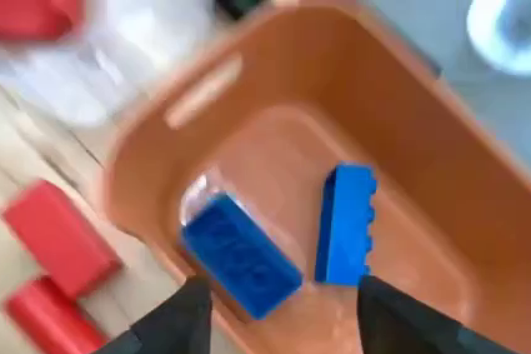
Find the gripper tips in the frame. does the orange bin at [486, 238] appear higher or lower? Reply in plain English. In the frame, the orange bin at [486, 238] appears higher than the gripper tips.
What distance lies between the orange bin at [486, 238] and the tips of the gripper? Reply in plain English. Distance from the claw tips to the orange bin at [486, 238] is estimated at 16.2 cm.
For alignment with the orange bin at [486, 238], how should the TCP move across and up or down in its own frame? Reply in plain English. The in-plane displacement from the gripper axis to the orange bin at [486, 238] amounts to 12.0 cm right and 2.5 cm down.
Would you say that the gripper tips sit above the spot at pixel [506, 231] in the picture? No.
